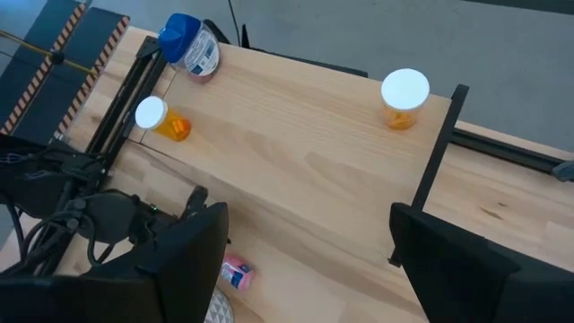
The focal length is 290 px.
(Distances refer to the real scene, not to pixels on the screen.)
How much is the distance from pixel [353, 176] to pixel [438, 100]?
13.3 centimetres
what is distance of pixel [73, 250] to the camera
63.4 centimetres
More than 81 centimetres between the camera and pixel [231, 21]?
yes
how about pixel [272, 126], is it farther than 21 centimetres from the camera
yes
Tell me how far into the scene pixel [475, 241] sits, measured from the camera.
7.3 centimetres
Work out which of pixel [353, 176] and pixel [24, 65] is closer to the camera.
pixel [353, 176]
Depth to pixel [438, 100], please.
34.2 centimetres
